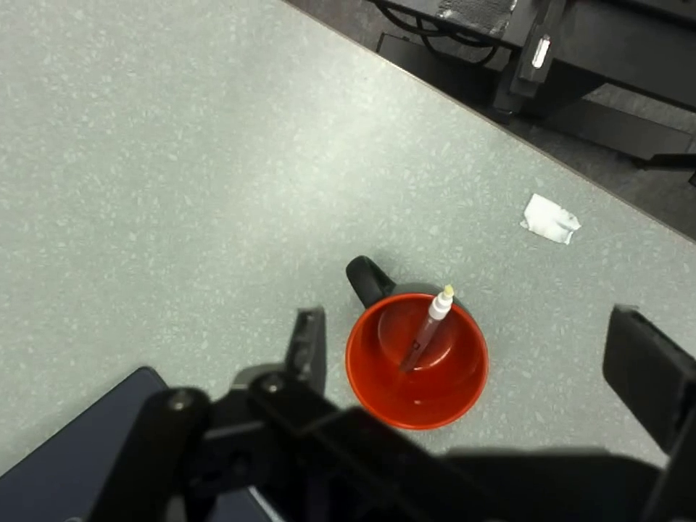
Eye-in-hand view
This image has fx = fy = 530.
Is the spot at pixel x=693, y=285 or the spot at pixel x=115, y=107 the nearer one?
the spot at pixel x=693, y=285
For this image, determine the depth of the marker near x=431, y=325. I need it in millimeters. No need to be exact.
329 millimetres
For this photo, is the light grey table near x=185, y=182 or the mug near x=419, y=406 closer to the camera?
the mug
